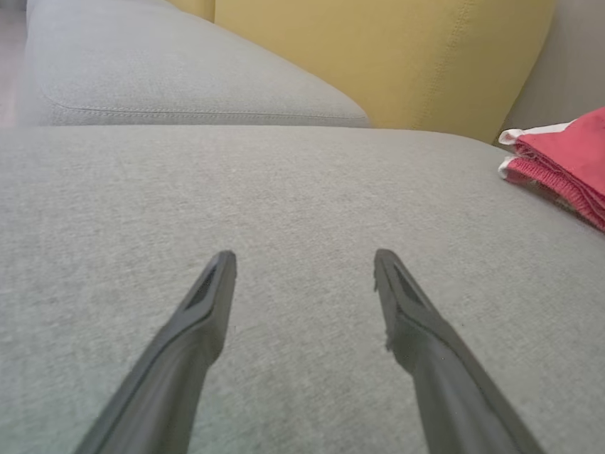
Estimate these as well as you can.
the yellow backrest @ (381, 33) camera depth (centimetres): 69.1
deeper of the spot at pixel (452, 279) and the spot at pixel (131, 313): spot at pixel (452, 279)
depth order the spot at pixel (375, 82) vs the spot at pixel (341, 264) - farther: spot at pixel (375, 82)
real distance the spot at pixel (452, 279) to the yellow backrest @ (381, 33) (centimetres): 65.8
the spot at pixel (320, 25) range from camera (centimetres): 83.7
the spot at pixel (335, 207) distance from lens (centimetres): 22.0
the spot at pixel (548, 245) camera depth (centimetres): 25.5
